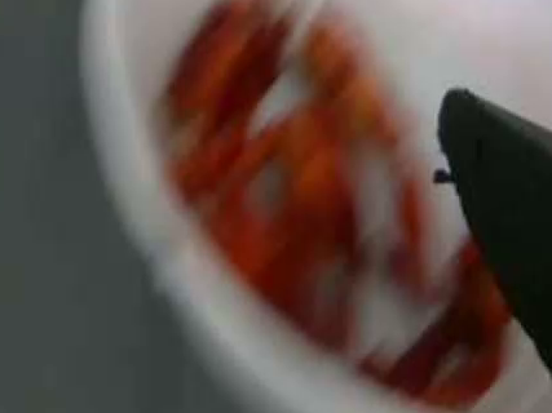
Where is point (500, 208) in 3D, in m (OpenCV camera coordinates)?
(0.037, 0.000, 0.116)

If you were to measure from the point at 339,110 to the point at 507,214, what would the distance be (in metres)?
0.18

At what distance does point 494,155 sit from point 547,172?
1.3 cm

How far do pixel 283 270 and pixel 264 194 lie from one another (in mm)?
26

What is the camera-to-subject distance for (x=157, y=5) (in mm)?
265

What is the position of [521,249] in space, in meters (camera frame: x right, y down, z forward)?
(0.038, 0.005, 0.111)

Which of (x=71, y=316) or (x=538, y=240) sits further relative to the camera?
(x=71, y=316)

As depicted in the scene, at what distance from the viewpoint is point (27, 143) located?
0.30 meters

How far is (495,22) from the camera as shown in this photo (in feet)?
0.98

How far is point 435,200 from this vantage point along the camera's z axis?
289mm

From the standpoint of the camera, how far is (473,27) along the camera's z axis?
1.001 ft

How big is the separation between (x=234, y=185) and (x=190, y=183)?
0.061 ft

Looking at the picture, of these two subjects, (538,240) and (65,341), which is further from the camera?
(65,341)

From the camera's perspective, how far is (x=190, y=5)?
0.941ft

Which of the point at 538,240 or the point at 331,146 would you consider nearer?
the point at 538,240

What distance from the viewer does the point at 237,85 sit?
0.953 feet

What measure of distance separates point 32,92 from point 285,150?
0.440 ft

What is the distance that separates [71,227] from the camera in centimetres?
28.2

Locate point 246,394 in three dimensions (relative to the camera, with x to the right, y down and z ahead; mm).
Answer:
(-13, 57, 264)

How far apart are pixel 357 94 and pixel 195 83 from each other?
0.236 feet

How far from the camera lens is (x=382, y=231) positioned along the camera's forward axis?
11.11 inches
